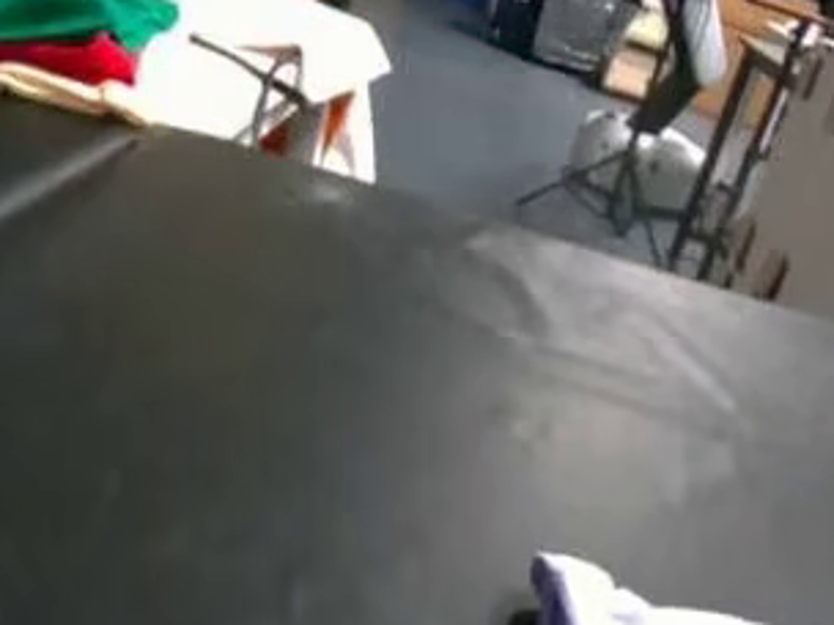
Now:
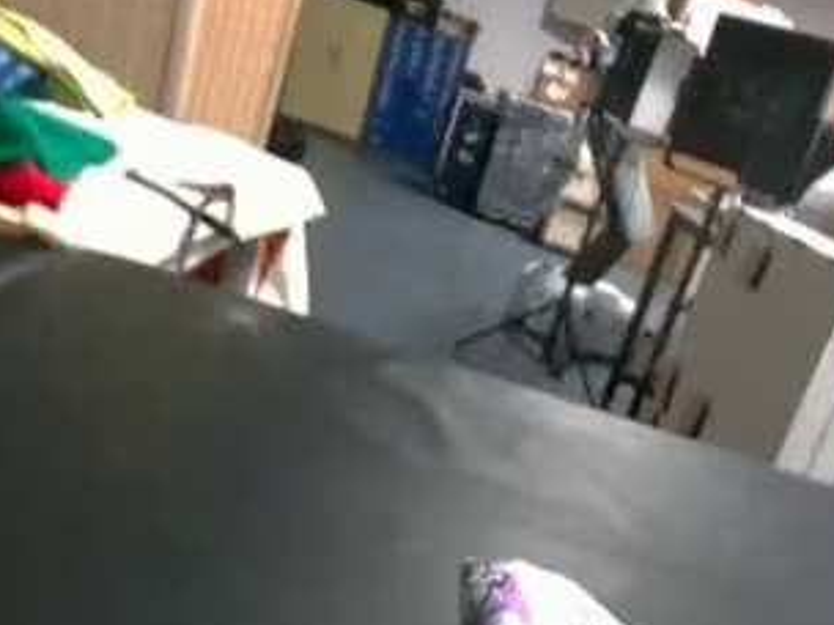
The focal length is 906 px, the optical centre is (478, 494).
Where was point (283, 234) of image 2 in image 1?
[348, 95]
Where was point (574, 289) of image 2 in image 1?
[640, 138]
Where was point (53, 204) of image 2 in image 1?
[129, 78]
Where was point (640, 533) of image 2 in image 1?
[742, 411]
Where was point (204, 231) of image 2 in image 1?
[275, 98]
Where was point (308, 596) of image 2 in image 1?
[426, 485]
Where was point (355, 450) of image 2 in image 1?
[454, 333]
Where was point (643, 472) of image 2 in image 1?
[741, 347]
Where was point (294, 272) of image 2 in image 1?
[360, 136]
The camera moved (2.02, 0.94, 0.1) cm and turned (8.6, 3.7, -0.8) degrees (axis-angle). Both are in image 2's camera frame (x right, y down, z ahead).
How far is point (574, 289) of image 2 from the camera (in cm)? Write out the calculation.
In image 1: (640, 138)
Lens distortion: small
With the camera's turn undone = (640, 138) rotated by (-8.6, -3.7, 0.8) degrees = (578, 292)
Shift in x = 578 - 574 = 4 px, too small to triangulate
Estimated depth ≈ 386.0 cm
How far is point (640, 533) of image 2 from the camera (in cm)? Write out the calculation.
In image 1: (742, 411)
Lens distortion: small
With the camera's turn undone = (742, 411) rotated by (-8.6, -3.7, 0.8) degrees = (679, 551)
Shift in x = 679 - 640 = 39 px
Pixels from centre = 679 - 478 = 201 px
Depth = (focal length * move right - pixels from centre * move ahead) / shift = (906 * 2.02 - 201 * 0.1) / 39 = (1830.12 - 20.1) / 39 = 1810.02 / 39 = 46.4 cm
